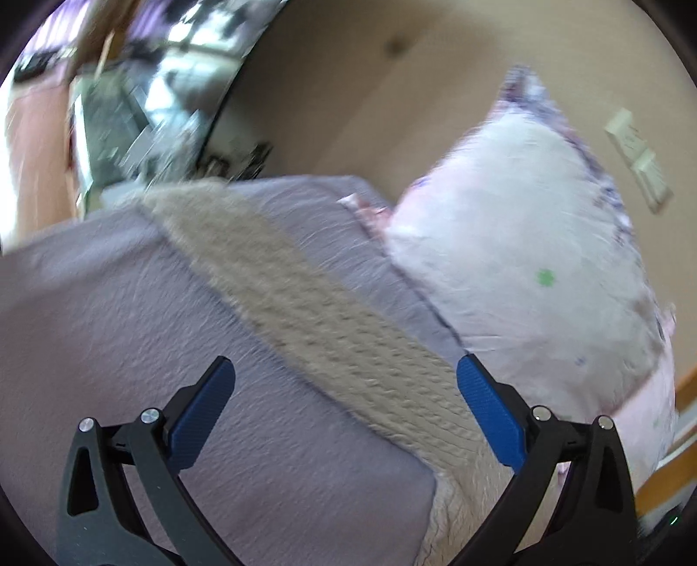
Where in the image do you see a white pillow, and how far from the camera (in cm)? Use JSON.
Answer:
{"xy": [523, 244], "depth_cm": 25.1}

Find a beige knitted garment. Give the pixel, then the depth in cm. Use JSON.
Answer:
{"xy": [305, 314], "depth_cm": 20.5}

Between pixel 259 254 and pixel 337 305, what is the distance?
79 millimetres

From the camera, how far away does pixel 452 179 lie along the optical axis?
0.297 metres

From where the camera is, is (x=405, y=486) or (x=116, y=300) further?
(x=405, y=486)

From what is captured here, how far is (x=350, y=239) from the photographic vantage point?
0.310 metres

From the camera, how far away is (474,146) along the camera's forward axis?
28.3 centimetres

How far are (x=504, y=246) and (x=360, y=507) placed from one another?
28.2 cm

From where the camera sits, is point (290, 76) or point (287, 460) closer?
point (287, 460)

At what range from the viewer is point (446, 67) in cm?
32.4

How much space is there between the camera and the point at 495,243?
263 mm

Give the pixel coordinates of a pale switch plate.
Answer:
(640, 165)

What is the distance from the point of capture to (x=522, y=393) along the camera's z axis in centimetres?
28.3

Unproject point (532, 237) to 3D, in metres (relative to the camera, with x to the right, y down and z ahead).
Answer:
(0.208, -0.054, 0.247)

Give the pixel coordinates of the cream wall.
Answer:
(349, 87)

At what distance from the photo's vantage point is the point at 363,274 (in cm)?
28.4

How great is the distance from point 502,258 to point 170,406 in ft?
1.012

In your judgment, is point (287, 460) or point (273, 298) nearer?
point (287, 460)

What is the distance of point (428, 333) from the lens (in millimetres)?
293

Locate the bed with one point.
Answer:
(109, 305)

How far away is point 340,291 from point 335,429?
0.124 m

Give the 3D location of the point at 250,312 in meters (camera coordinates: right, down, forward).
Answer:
(-0.066, 0.018, 0.174)
